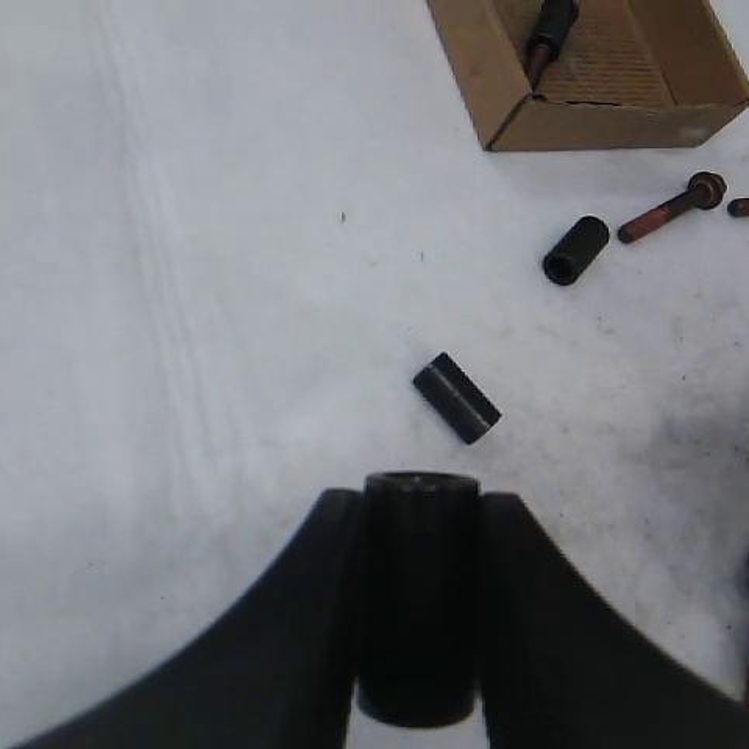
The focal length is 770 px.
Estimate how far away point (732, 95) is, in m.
0.42
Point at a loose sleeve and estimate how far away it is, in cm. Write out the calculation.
Position in the image: (459, 398)
Endpoints: (426, 365), (486, 432)
Size in the image = √((486 − 426)² + (432 − 365)²) = 90 px
Actual size ≈ 3.4 cm
Distance from the camera = focal length × actual size / size in the image = 770 × 3.4 / 90 = 29.1 cm
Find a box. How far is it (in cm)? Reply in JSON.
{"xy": [629, 120], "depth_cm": 38.2}
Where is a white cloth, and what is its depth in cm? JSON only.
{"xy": [145, 392], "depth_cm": 26.0}
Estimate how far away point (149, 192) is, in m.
0.29
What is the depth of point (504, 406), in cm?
31.4
